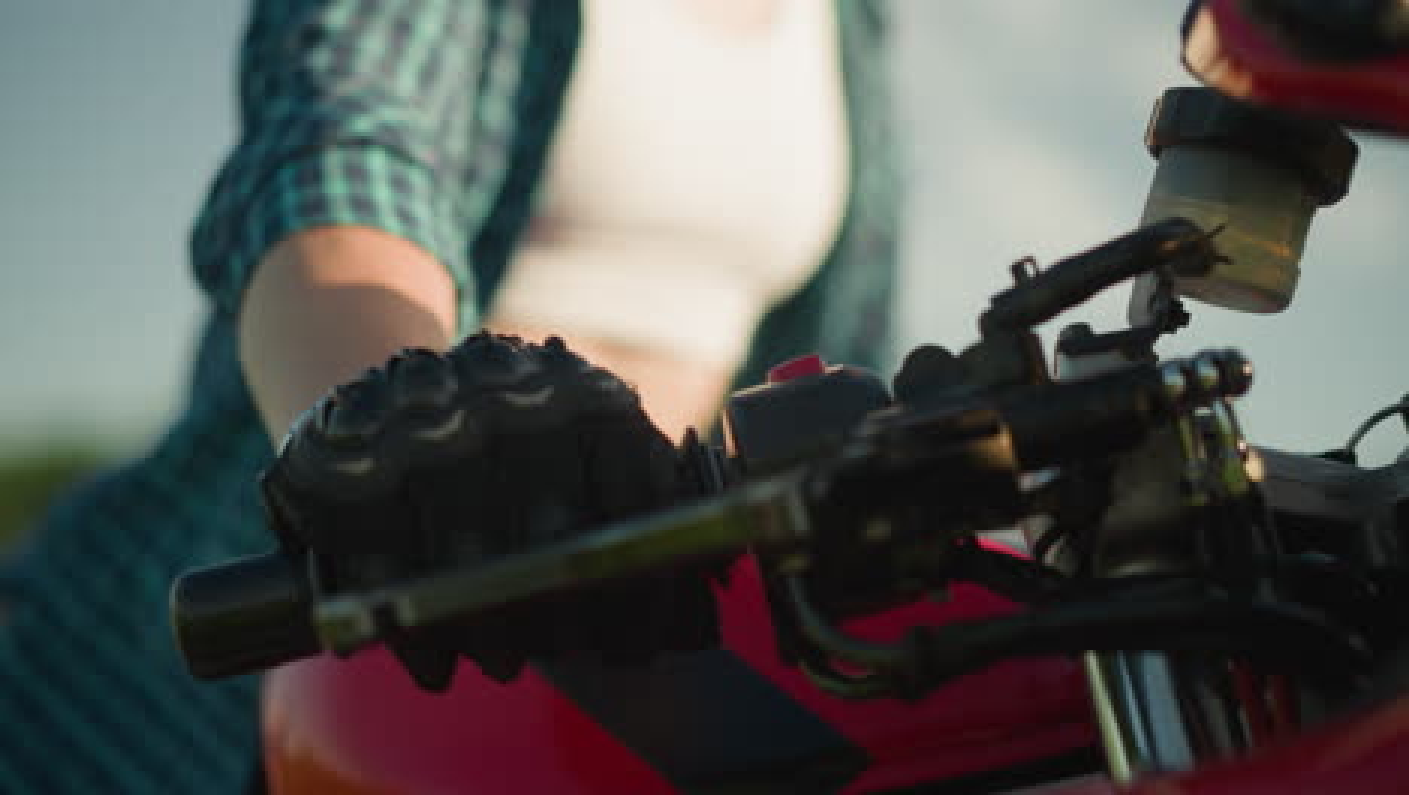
the handlebar grip at column 242, row 615 depth estimate (inches) ... 24.8
depth of the shirt cuff (inches) ... 40.8
distance from camera to the brake lever (inches) ... 20.7
